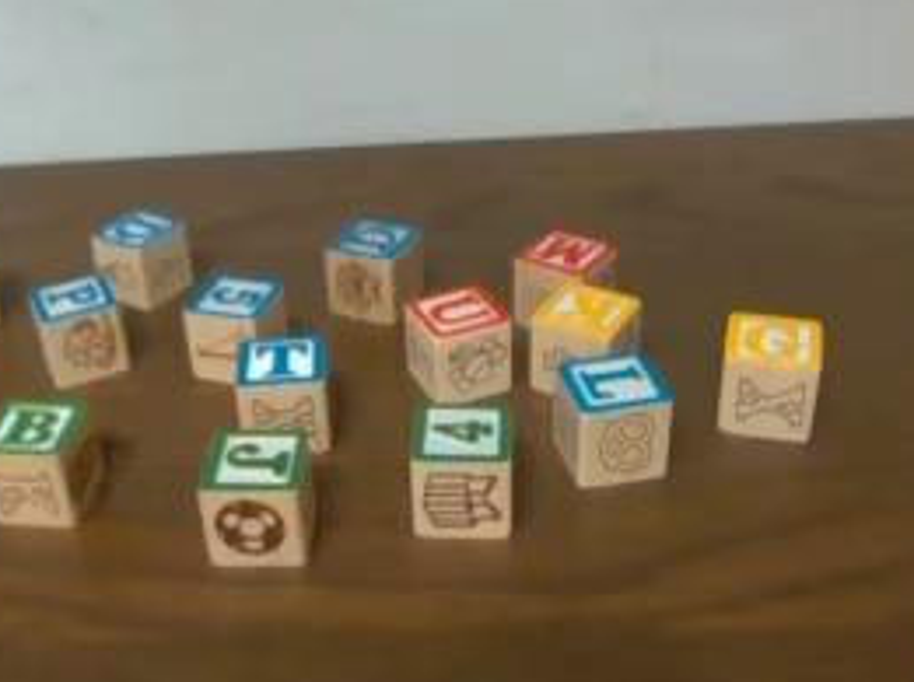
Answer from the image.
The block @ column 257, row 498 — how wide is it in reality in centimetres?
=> 3.3 centimetres
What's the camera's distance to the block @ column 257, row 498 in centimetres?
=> 33.5 centimetres
